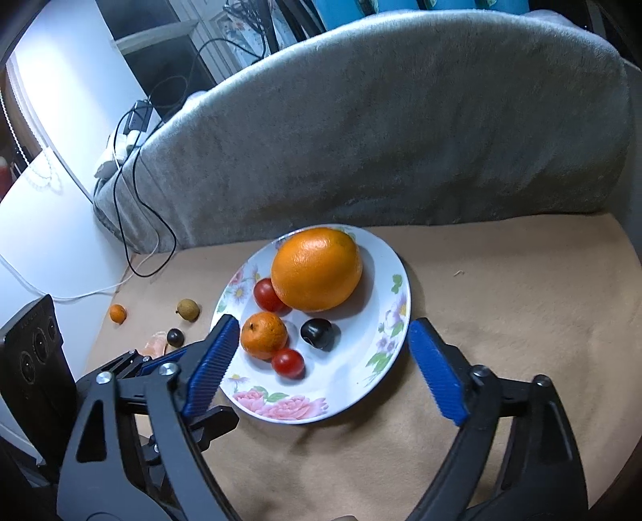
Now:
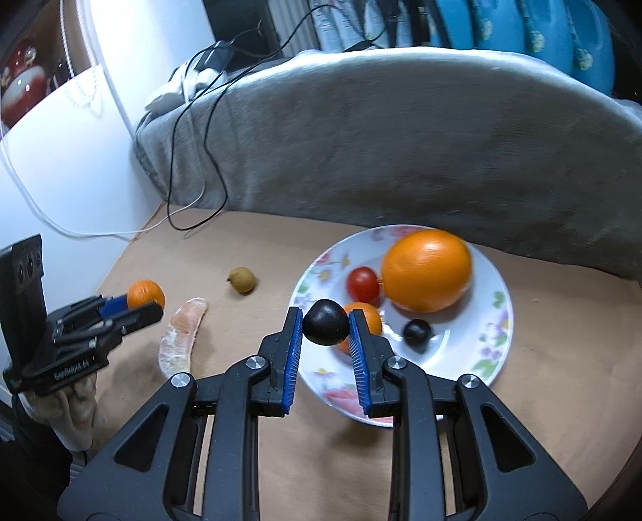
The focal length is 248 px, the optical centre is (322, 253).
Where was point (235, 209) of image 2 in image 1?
[186, 247]
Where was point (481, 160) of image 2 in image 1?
[347, 143]
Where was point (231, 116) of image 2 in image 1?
[149, 173]
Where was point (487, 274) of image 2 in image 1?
[387, 257]
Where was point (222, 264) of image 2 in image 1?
[177, 299]
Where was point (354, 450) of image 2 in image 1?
[277, 447]
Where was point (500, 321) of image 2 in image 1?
[398, 307]
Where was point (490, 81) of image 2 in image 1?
[318, 63]
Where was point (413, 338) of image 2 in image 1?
[308, 338]
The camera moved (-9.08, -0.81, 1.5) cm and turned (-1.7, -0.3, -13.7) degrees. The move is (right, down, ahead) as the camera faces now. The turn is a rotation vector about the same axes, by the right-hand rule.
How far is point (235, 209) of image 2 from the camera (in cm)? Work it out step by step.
Match in image 1: (186, 247)
Lens distortion: too large to triangulate
Estimated depth ≈ 37.8 cm
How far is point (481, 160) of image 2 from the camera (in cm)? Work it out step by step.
Match in image 1: (347, 143)
Lens distortion: too large to triangulate
Estimated depth ≈ 16.5 cm
